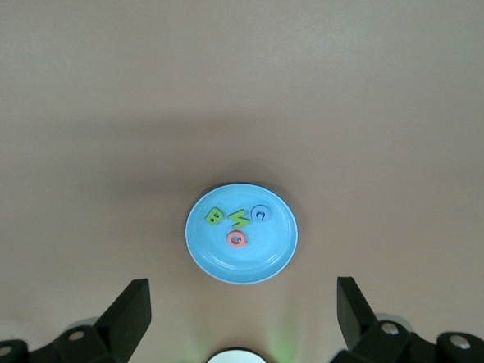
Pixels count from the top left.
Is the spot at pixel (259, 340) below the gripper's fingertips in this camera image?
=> yes
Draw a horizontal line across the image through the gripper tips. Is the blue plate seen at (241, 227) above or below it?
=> above
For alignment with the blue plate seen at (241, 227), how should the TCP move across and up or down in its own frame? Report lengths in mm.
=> 26 mm to the left, 94 mm down
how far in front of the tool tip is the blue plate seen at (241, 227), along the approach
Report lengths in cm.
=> around 39.9 cm
